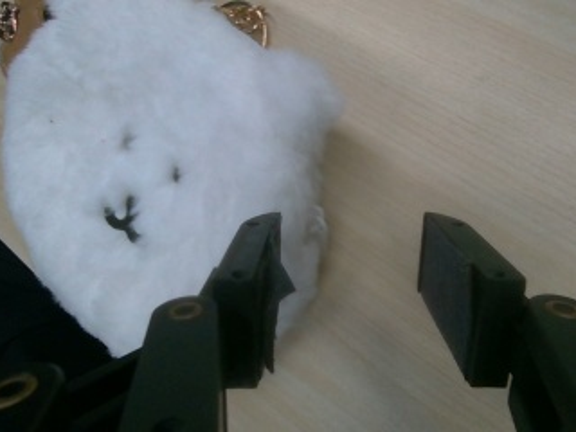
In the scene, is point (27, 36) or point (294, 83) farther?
point (27, 36)

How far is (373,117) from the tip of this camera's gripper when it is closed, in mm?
50

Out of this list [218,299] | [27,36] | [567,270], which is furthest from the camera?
[27,36]

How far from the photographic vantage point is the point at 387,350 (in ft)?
0.445

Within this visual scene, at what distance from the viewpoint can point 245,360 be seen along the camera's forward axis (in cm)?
7.5

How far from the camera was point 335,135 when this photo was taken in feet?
0.467

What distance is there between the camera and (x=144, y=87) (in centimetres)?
15.5

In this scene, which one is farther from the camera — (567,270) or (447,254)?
(567,270)

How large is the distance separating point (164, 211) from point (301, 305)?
0.204 ft

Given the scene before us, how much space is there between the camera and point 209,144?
14.3 centimetres

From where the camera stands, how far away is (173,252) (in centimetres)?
14.3

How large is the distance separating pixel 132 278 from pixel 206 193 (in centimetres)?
4.4

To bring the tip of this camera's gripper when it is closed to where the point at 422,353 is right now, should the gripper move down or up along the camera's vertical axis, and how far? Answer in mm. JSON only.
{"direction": "down", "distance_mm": 41}

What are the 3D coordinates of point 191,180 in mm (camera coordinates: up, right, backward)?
(13, -35, -147)

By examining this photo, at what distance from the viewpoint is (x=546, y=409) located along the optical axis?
0.058m

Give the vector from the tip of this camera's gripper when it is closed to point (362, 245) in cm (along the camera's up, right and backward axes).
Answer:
(-0.4, 1.0, -2.8)

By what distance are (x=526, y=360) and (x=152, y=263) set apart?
4.98 inches

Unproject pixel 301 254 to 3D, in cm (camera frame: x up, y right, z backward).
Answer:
(-1.4, 0.5, -13.9)

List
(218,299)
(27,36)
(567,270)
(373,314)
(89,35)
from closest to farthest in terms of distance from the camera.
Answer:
(218,299), (567,270), (373,314), (89,35), (27,36)

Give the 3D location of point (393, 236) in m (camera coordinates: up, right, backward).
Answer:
(-0.007, 0.037, -0.134)

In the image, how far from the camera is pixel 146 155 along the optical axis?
15.5 cm

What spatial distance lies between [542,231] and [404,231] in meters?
0.043

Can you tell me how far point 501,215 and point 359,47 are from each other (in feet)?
0.249

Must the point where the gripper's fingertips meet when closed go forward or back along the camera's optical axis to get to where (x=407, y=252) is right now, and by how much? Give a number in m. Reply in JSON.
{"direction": "forward", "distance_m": 0.021}

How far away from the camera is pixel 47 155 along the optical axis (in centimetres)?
16.4

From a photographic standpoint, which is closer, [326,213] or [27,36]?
[326,213]

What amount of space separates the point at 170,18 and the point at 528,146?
13.0 cm
